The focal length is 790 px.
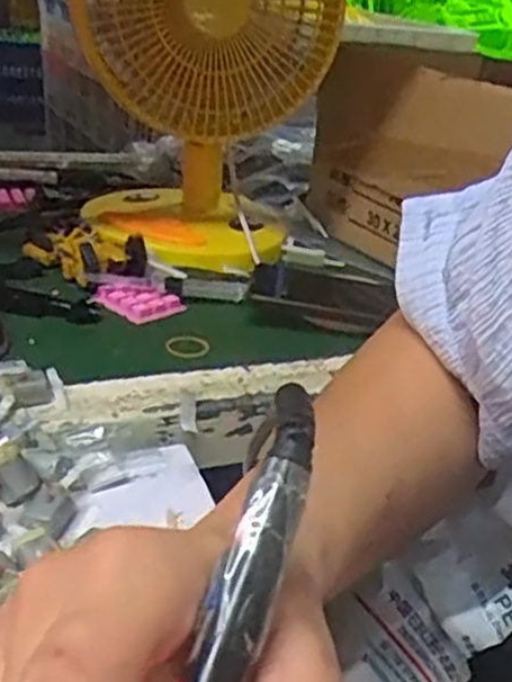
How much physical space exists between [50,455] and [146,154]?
606 millimetres

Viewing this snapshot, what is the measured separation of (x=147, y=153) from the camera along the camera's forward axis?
3.128 ft

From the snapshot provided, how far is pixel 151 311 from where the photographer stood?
0.612 metres

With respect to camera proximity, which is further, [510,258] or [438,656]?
[438,656]

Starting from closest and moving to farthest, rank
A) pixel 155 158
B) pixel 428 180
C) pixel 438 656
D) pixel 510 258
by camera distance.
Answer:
pixel 510 258, pixel 428 180, pixel 438 656, pixel 155 158

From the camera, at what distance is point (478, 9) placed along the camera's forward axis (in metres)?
2.008

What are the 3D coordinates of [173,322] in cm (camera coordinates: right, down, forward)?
(-6.2, -1.4, 60.9)

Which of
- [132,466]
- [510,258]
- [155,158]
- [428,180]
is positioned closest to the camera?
[510,258]

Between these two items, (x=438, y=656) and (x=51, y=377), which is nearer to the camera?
(x=51, y=377)

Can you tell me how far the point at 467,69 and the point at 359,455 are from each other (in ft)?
2.248

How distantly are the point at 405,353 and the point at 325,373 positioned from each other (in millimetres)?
158

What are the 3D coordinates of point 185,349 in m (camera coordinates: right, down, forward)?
(-0.050, 0.006, 0.567)

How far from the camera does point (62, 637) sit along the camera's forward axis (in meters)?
0.157

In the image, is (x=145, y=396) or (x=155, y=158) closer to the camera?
(x=145, y=396)

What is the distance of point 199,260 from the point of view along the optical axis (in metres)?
0.689

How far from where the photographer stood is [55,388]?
1.539ft

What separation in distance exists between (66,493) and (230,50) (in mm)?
390

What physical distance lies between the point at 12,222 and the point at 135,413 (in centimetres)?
34.6

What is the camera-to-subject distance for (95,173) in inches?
35.54

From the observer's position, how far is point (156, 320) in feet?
1.999

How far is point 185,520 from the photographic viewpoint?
410 mm

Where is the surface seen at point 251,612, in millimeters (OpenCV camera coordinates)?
(-1, 61, 179)

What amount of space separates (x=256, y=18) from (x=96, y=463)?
0.413 meters
